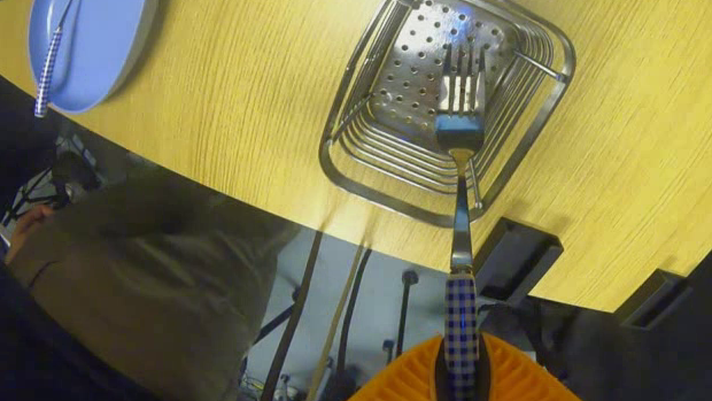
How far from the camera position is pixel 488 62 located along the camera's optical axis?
0.198 meters

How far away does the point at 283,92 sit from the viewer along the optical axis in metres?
0.254

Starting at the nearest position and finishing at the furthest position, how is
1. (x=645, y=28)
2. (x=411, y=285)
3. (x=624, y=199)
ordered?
1. (x=645, y=28)
2. (x=624, y=199)
3. (x=411, y=285)

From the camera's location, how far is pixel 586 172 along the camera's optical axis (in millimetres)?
230

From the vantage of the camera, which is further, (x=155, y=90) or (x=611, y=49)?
(x=155, y=90)

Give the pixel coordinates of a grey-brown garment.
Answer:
(153, 280)

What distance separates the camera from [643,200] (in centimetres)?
23.0

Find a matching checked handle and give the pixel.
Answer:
(64, 22)

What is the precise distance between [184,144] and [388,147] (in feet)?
0.582

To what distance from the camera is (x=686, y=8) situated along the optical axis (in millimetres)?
146

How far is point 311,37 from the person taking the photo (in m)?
0.228

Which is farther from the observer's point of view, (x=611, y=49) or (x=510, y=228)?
(x=510, y=228)

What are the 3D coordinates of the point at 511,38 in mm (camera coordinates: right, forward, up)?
(84, 186, 109)

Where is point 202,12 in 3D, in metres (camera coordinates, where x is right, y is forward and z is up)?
(-0.125, 0.229, 0.151)

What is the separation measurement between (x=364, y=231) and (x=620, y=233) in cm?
21.3

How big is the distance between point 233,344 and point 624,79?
49.5 centimetres

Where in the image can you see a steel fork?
(461, 223)

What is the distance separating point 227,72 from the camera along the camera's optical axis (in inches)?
9.96

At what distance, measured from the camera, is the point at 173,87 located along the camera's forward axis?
0.882ft

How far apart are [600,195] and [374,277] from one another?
3.705 ft
